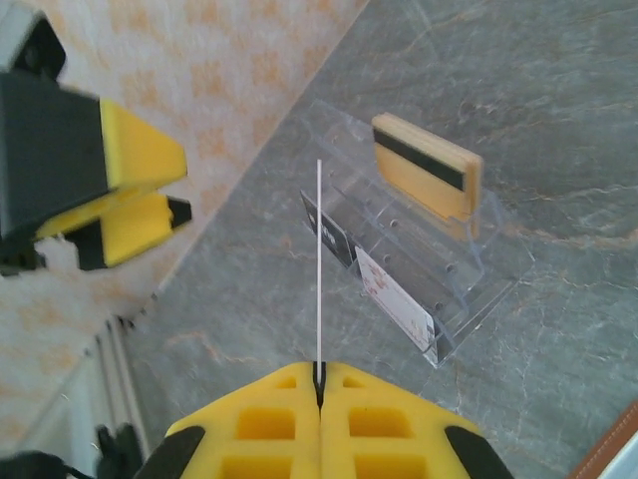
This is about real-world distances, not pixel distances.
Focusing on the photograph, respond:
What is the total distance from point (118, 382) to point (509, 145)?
556mm

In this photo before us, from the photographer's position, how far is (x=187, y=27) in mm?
524

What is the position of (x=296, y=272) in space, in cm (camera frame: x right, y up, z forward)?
(-2.8, -3.8, 41.1)

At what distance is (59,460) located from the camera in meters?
0.36

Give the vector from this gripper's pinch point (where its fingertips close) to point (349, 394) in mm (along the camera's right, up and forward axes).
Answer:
(5, 5, -19)

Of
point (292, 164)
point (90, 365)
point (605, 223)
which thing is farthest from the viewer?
point (90, 365)

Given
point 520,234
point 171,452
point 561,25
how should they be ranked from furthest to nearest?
point 561,25 > point 520,234 > point 171,452

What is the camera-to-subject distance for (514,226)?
0.29m

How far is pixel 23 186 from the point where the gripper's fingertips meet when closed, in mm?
119

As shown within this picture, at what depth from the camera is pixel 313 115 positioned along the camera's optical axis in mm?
521

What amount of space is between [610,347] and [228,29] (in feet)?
1.88

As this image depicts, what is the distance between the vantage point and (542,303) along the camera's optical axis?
254mm

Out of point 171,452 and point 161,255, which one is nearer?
point 171,452

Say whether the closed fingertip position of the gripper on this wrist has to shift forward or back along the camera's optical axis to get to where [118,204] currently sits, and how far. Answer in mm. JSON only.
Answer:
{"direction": "forward", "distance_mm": 68}

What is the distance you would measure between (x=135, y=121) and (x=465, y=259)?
0.24 metres

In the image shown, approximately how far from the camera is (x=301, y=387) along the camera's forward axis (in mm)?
78

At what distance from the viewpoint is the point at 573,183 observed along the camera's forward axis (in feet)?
0.90

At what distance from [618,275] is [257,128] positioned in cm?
53.1

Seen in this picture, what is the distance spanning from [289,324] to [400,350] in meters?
0.12

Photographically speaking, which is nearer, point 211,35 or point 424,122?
point 424,122

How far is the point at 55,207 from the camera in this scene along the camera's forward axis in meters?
0.13

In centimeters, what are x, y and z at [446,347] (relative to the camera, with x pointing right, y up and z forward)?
(8.9, -8.0, 28.0)

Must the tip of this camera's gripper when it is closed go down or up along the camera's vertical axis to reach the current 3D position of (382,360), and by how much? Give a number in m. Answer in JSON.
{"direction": "down", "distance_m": 0.063}

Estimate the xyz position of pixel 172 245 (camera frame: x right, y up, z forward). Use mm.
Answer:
(-238, -15, 617)

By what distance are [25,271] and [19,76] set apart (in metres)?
0.09

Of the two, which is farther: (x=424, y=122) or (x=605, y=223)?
(x=424, y=122)

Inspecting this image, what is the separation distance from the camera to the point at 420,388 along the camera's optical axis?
280 millimetres
